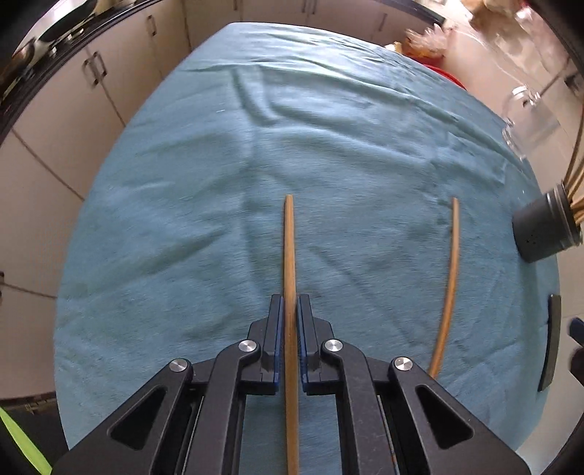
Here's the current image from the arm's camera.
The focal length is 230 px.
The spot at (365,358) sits 0.069 m from the camera.
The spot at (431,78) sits 0.263 m from the camera.
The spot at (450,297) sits 0.138 m from the camera.
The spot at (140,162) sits 0.144 m from the camera.
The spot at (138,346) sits 0.107 m from the camera.
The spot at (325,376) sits 0.067 m from the camera.
